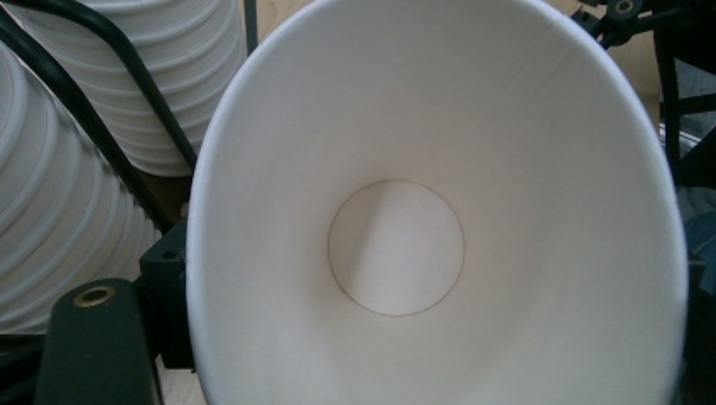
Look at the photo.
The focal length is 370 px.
Q: Distance of the point at x=113, y=341 from the lens?
A: 5.3 cm
Q: Tell me how far into the scene the point at x=76, y=161 sits, measured from the camera.
A: 12.3 cm
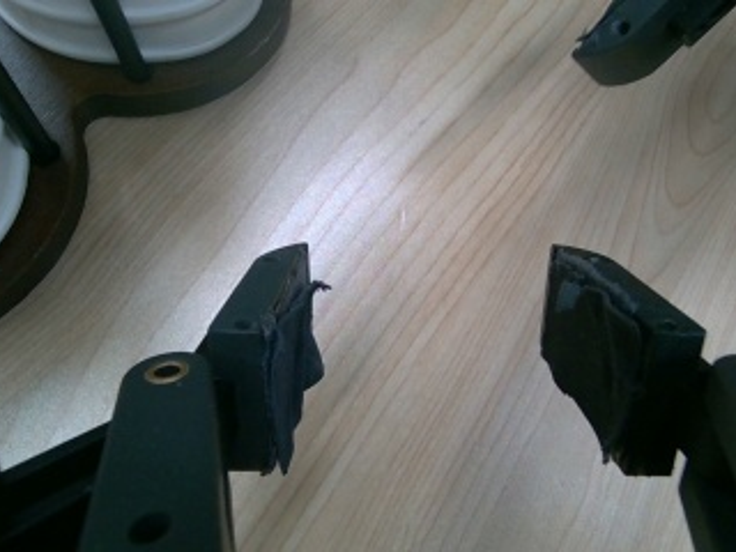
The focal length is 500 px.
Q: Distance of the point at x=198, y=297 from the lens?
A: 14.7 cm
Q: Tell me how far into the scene the point at x=313, y=77 sits, measured from the camera.
A: 18.0 cm
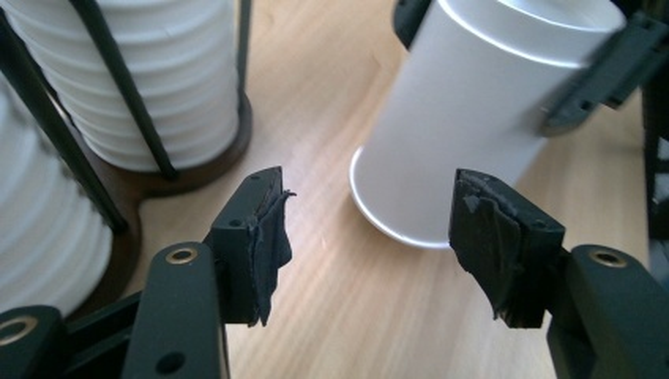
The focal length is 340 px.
Q: Distance of the point at x=439, y=199 from the lens?
A: 15.7 cm
Q: Tell me how far into the scene the point at x=212, y=71 sits, measured from the camera.
A: 15.9 cm
